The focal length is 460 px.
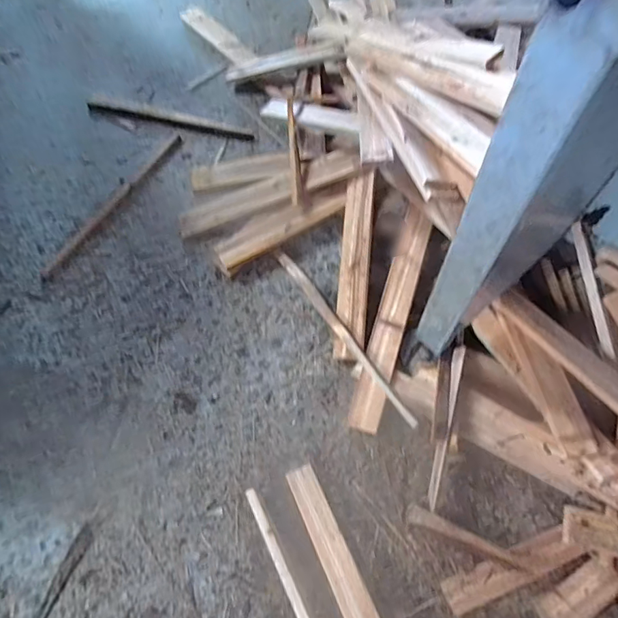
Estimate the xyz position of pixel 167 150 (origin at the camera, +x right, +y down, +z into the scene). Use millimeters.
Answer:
(-363, -410, 1209)

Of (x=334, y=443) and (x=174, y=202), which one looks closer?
(x=334, y=443)

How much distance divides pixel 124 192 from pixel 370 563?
3.310ft

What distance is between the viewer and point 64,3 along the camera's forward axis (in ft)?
4.69

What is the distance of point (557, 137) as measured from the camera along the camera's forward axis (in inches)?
13.87

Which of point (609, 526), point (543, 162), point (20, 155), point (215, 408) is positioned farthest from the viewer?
point (20, 155)

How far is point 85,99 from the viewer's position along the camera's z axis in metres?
1.28

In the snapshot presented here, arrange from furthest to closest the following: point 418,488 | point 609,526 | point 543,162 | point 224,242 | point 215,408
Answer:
point 224,242 > point 215,408 > point 418,488 > point 609,526 > point 543,162

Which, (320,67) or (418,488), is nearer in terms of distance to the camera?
(418,488)

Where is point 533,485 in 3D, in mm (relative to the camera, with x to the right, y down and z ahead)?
(413, 324, 816)

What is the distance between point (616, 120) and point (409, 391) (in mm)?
550

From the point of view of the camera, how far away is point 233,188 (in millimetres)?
1113

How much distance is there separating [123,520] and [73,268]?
1.906ft

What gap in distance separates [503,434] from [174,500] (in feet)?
2.06

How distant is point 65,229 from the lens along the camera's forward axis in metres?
1.15

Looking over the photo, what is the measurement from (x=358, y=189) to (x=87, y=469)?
0.81 metres

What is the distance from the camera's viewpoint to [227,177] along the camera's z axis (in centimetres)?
112.9

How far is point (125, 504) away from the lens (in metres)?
0.89

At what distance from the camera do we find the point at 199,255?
108.6 centimetres

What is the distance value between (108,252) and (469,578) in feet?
3.34

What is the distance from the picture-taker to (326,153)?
105.7 centimetres

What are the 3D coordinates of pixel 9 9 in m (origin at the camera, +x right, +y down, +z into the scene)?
(-0.890, -0.892, 1.424)
